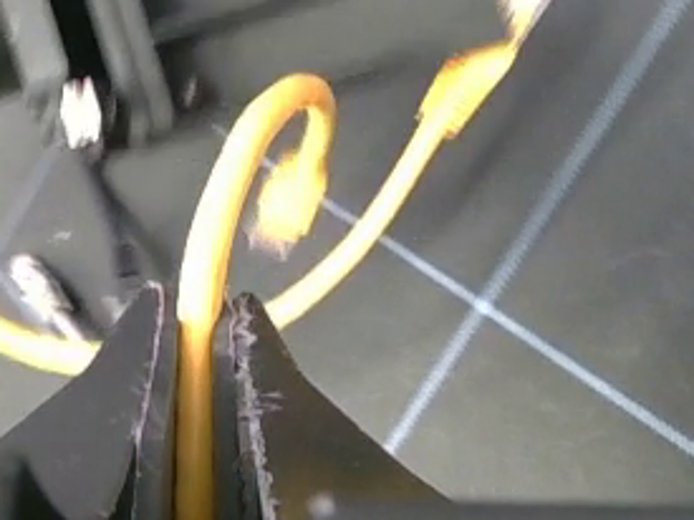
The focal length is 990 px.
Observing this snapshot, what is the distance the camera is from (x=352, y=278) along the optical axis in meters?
0.321

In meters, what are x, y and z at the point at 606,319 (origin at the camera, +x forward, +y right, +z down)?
(0.274, 0.068, 0.015)

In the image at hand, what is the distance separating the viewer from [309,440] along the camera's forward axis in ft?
0.299

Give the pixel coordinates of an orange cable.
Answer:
[203,352]

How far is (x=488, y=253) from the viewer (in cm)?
29.7

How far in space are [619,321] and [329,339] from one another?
9.1 cm

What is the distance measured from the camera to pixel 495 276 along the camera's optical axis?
0.295m

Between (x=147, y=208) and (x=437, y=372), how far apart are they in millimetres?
143

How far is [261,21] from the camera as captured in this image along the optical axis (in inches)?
8.61

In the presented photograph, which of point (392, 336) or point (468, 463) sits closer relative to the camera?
point (468, 463)

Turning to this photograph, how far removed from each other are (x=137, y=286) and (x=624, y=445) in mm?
187

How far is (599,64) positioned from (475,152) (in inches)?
1.71

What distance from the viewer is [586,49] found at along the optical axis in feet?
0.967

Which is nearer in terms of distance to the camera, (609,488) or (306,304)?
(609,488)

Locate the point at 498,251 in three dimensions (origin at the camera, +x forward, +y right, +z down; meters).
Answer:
(0.296, 0.043, -0.003)

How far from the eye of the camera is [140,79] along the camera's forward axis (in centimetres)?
20.8

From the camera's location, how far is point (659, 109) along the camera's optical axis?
0.916 feet
